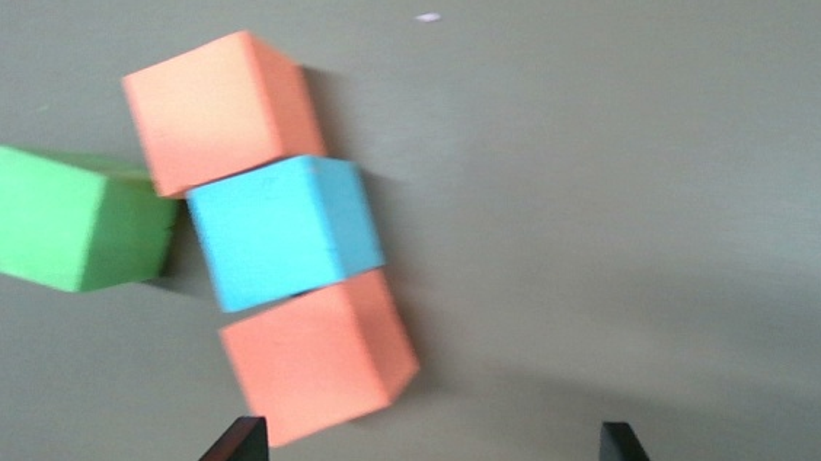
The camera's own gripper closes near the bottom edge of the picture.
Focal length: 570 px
1. How far ahead of the fingertips, in the direction they point, is the orange block (meters)? Round it.
~0.09 m
2. In the wrist view, how should the gripper be shifted to sit in line with the orange block (meters)? Round it.
left 0.06 m, then up 0.00 m
